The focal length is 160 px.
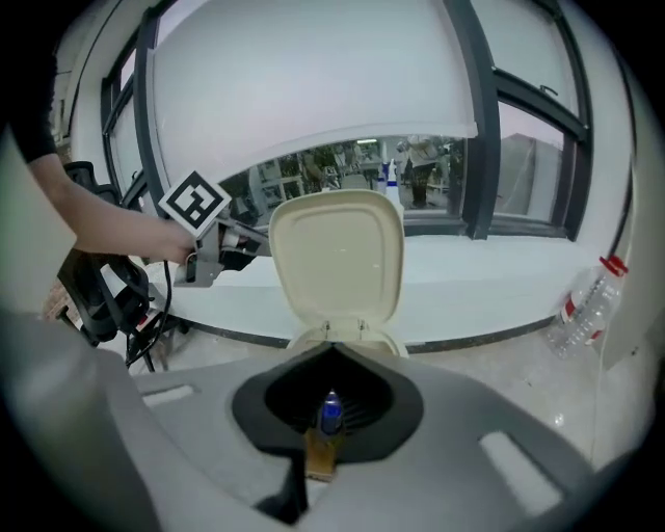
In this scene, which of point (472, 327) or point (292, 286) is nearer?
point (292, 286)

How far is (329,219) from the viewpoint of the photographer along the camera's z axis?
0.661 ft

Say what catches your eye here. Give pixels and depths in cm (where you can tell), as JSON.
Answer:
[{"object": "raised lid", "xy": [339, 255], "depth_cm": 22.5}, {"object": "bottle", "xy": [329, 414]}]

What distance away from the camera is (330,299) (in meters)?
0.267

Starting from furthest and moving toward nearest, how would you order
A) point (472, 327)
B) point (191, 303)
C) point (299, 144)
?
point (191, 303)
point (299, 144)
point (472, 327)

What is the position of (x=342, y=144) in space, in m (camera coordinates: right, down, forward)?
(0.033, -0.484, 0.540)

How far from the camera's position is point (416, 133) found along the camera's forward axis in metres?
0.439

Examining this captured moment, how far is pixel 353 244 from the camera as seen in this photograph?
0.215m

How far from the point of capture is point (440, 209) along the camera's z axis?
61.7 centimetres

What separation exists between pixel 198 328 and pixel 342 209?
1157 mm

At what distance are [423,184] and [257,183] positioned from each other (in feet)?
2.576

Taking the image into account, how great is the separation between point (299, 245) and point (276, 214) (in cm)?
5.5

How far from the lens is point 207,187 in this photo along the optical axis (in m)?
0.145

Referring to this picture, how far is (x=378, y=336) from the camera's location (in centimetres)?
26.2

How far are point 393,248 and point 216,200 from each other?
0.772ft

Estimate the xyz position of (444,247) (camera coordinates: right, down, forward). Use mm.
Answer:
(394, -62, 494)

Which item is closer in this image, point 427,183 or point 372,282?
point 372,282

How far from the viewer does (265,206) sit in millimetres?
768
